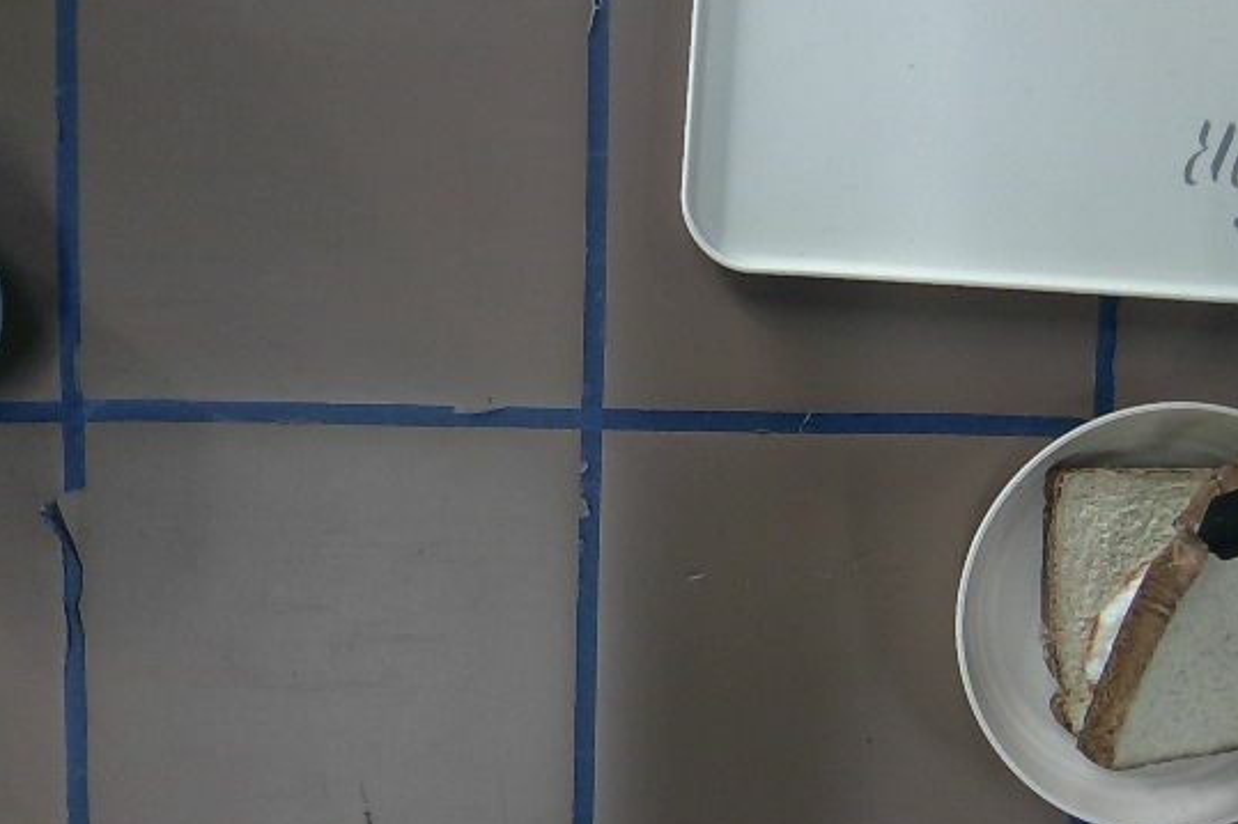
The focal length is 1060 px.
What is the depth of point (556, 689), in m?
0.504
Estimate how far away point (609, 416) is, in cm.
49.5
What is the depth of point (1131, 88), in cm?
48.7
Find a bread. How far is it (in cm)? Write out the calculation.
Position in the image: (1195, 634)
Endpoints: (1179, 471), (1187, 755)
Apparent size = √((1187 - 1179)² + (755 - 471)²) = 284 px
Actual size ≈ 12.7 cm
Distance from the camera = focal length · actual size / apparent size = 1060 · 12.7 / 284 = 47.4 cm
